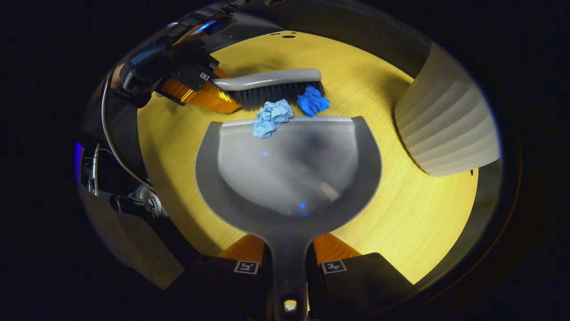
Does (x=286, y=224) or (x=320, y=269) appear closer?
(x=320, y=269)

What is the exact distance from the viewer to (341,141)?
173mm

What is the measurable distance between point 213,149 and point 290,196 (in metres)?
0.12

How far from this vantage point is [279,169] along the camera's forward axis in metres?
0.17

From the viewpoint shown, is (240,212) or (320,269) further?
(240,212)

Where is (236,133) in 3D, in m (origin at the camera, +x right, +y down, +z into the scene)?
(-0.067, -0.047, 0.182)

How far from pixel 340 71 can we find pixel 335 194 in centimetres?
28.3

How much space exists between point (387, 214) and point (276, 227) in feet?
0.51

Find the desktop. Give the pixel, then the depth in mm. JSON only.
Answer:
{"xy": [401, 214], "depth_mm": 148}

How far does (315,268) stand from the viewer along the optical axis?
0.218 feet

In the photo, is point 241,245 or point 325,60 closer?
point 241,245

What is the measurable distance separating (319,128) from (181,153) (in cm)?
23.0

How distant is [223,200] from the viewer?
141 millimetres

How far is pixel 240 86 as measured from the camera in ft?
0.50

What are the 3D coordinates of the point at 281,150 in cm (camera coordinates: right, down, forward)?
(-0.5, -1.9, 17.6)

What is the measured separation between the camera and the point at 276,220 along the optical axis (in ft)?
0.47

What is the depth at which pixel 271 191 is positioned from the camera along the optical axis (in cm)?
16.3

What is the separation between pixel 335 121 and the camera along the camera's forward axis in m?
0.18
